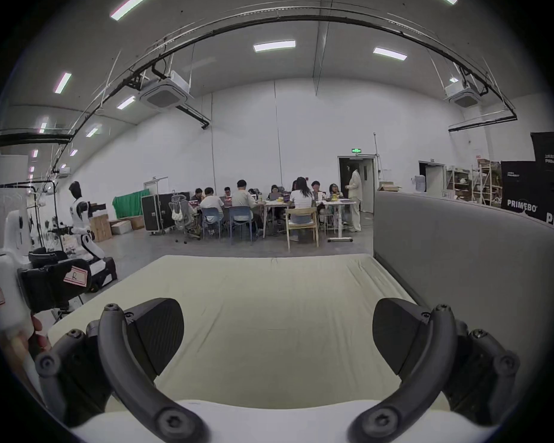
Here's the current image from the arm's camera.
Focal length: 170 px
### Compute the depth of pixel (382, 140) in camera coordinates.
527 cm

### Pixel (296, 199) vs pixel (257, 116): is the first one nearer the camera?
yes

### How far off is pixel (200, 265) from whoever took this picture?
131 cm

